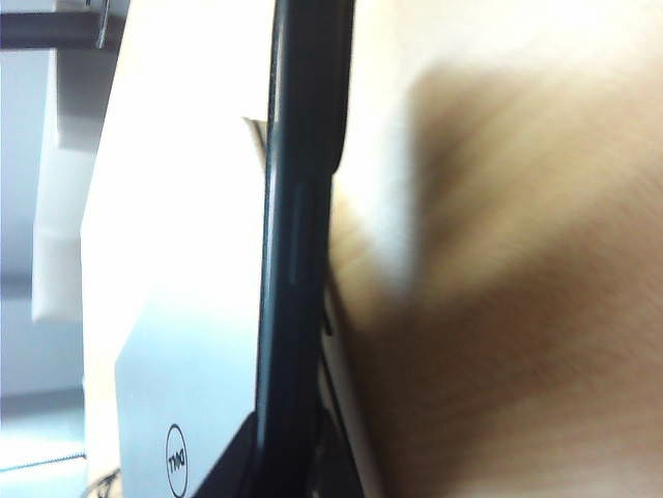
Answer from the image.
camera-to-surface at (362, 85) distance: 0.15 metres
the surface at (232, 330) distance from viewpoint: 0.18 metres
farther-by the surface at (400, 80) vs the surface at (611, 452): 0.05 metres
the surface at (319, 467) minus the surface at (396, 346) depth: -0.06 metres
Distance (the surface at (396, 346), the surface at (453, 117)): 0.07 metres
